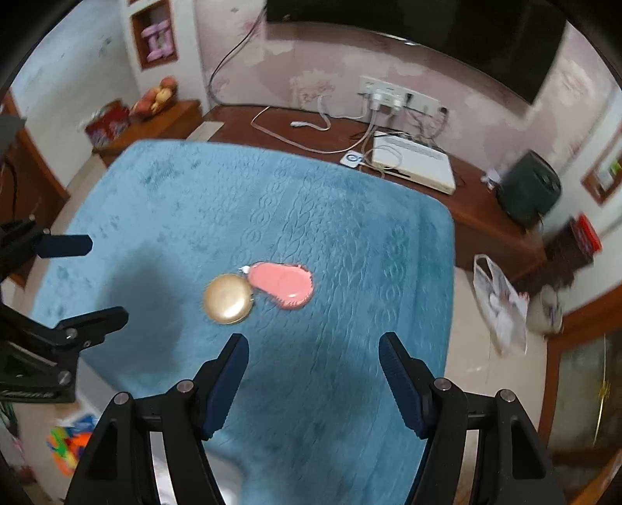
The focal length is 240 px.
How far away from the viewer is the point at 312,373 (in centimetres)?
21.6

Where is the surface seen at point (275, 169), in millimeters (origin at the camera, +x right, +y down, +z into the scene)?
(-57, -153, 322)

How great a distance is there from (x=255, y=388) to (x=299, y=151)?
79.2 cm

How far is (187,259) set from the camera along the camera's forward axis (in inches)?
10.09

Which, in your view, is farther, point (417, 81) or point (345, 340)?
point (417, 81)

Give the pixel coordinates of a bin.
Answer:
[544, 312]

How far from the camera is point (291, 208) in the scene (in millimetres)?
293

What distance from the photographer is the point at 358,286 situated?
10.07 inches

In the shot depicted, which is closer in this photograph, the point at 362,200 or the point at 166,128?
the point at 362,200

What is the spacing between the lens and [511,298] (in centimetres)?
82.4

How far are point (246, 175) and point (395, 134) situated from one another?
830 millimetres

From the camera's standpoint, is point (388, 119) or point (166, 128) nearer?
point (166, 128)

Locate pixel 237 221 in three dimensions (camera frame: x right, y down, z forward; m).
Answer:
(-0.095, -0.065, 0.281)

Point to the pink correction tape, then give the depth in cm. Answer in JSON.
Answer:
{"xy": [284, 286], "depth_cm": 23.5}

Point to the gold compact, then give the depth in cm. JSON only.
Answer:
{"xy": [229, 298], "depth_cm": 22.6}

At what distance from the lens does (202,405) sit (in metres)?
0.062

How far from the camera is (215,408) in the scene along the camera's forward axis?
0.215 feet

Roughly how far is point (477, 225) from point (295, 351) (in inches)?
33.44

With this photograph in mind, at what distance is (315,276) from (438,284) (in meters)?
0.149

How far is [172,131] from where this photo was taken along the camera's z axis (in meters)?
0.742
